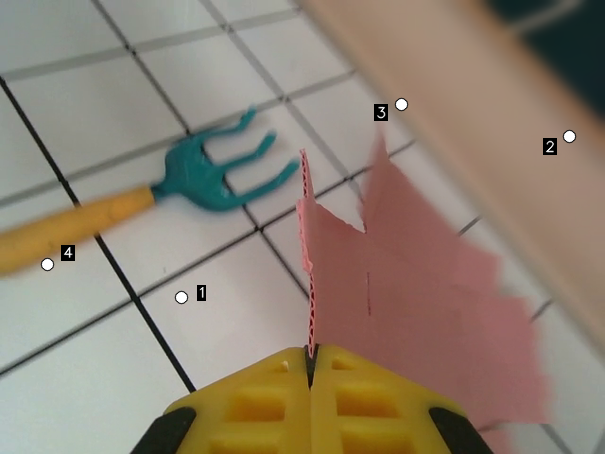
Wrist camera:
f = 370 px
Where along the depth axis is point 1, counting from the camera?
Point 1 has a depth from the camera of 25.0 cm.
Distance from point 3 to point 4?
Point 4 and point 3 are 35.4 cm apart.
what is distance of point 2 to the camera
Point 2 lies at roughly 31.1 cm from the camera.
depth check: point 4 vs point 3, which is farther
Comparing how far point 4 and point 3 are from the camera, the farther is point 3.
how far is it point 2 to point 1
The segment joining point 2 and point 1 has a length of 33.5 cm.
